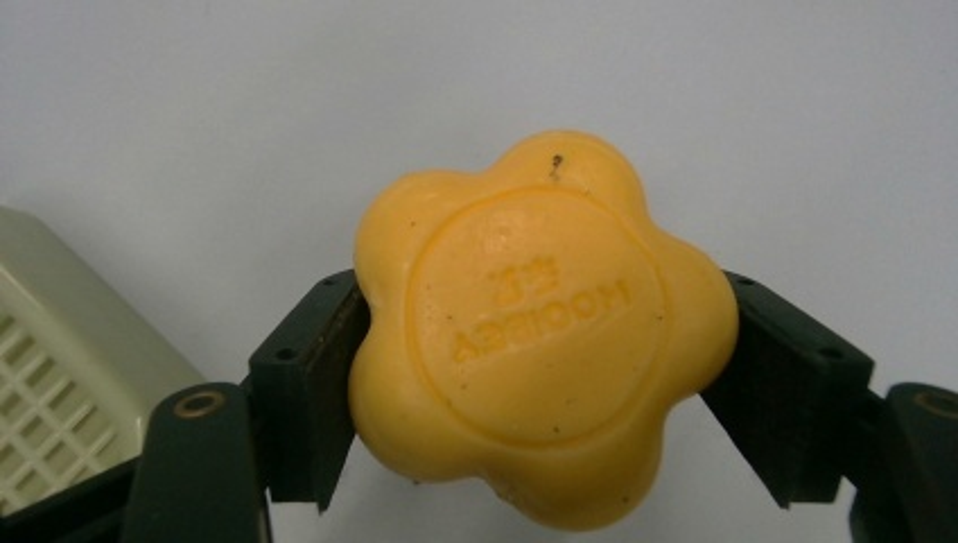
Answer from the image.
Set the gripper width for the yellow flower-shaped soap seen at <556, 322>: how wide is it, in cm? 5.8
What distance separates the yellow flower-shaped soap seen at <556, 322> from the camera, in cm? 6.8
